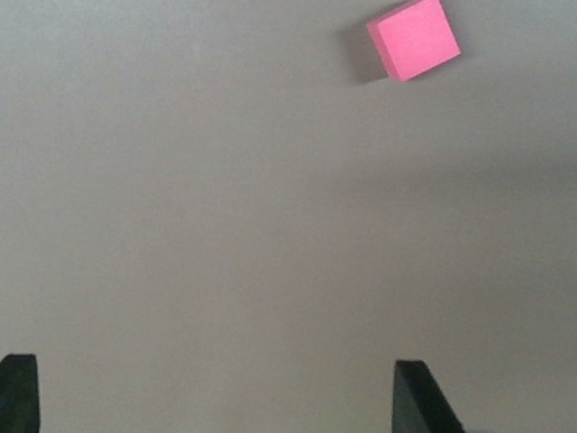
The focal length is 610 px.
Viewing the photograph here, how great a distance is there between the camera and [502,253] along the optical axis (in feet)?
2.206

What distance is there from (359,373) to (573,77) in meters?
0.394

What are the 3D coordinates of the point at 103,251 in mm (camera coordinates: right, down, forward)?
(-204, 38, 662)

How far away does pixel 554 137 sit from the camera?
634mm

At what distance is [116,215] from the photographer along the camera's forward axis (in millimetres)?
649

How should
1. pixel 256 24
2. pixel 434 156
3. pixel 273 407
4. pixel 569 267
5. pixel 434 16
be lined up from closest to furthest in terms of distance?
pixel 434 16 → pixel 256 24 → pixel 434 156 → pixel 569 267 → pixel 273 407

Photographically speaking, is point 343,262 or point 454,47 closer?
point 454,47

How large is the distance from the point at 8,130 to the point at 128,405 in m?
0.348

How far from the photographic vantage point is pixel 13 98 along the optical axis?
607 mm

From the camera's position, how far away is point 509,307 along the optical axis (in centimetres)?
69.3

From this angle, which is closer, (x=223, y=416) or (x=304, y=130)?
(x=304, y=130)

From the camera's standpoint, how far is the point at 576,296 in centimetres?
69.1

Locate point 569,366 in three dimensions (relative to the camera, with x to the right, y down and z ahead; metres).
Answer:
(0.318, 0.169, 0.718)

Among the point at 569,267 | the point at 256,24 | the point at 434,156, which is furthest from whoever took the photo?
the point at 569,267

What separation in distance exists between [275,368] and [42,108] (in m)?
0.387

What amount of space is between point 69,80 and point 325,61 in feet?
0.864

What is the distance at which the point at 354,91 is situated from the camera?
613 mm

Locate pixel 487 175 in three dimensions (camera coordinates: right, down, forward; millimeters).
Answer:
(208, -45, 645)

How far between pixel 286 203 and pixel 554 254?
296 mm

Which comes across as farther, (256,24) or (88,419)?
(88,419)

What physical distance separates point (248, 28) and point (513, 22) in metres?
0.263

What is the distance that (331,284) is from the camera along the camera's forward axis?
2.228ft

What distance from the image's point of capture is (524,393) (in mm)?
727
